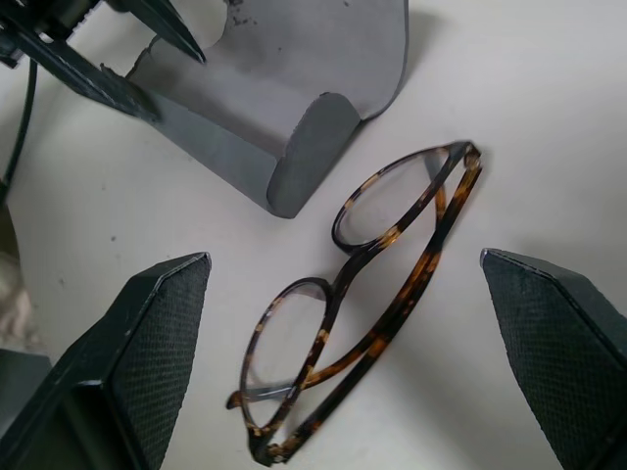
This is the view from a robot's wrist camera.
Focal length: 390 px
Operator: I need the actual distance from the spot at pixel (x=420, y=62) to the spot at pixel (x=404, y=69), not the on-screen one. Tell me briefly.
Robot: About 0.3 in.
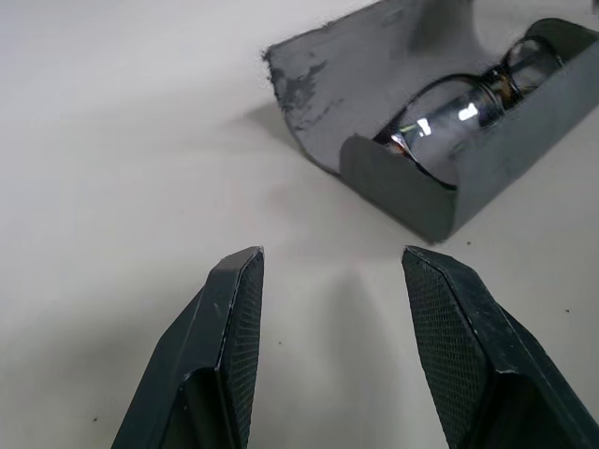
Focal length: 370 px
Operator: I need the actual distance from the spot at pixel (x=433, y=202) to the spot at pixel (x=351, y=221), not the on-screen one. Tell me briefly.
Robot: About 1.4 in.
